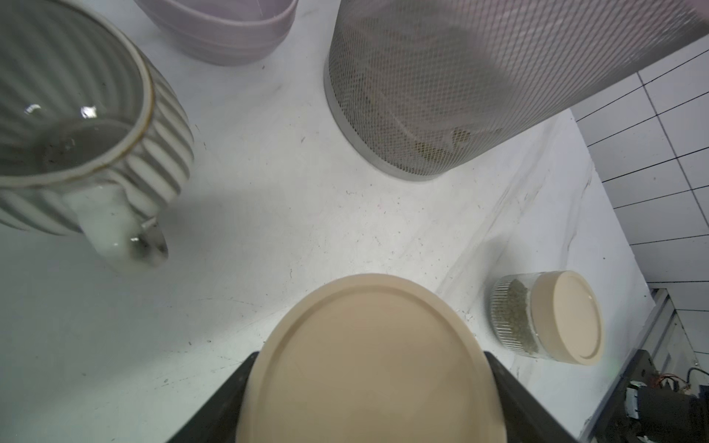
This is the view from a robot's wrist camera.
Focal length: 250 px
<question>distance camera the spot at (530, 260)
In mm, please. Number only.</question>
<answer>342</answer>
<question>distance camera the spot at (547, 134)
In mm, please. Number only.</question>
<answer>452</answer>
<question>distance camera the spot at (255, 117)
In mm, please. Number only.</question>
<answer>214</answer>
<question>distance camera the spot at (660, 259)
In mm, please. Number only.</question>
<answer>499</answer>
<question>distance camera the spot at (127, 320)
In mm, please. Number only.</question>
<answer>149</answer>
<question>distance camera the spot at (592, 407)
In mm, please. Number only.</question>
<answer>328</answer>
